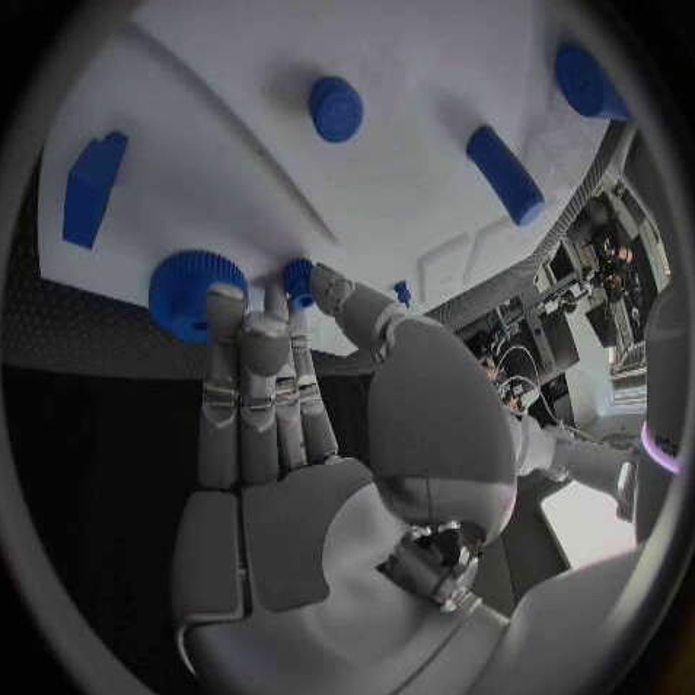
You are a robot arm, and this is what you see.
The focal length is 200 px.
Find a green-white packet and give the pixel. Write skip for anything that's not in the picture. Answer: skip
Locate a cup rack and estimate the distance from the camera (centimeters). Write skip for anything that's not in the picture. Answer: skip
